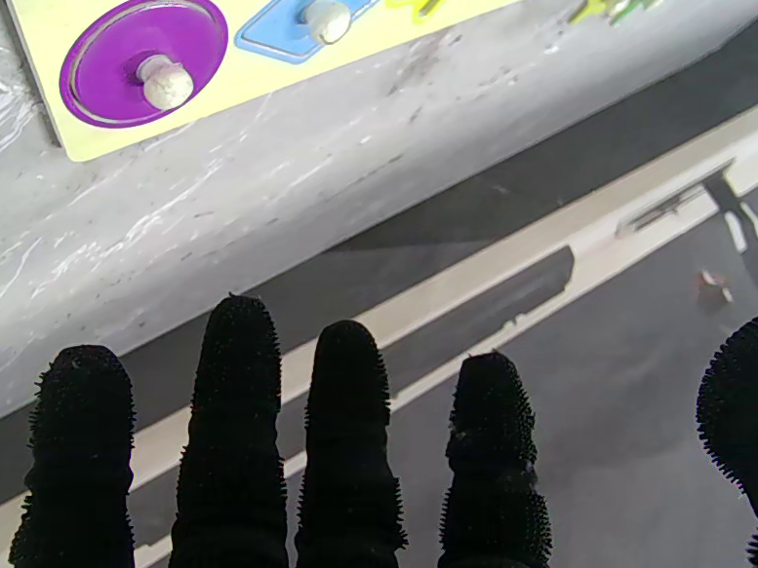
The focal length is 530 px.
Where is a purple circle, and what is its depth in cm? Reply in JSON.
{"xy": [166, 23], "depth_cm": 13.6}
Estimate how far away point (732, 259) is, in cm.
69.9
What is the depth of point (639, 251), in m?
0.655
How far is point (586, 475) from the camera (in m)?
0.597
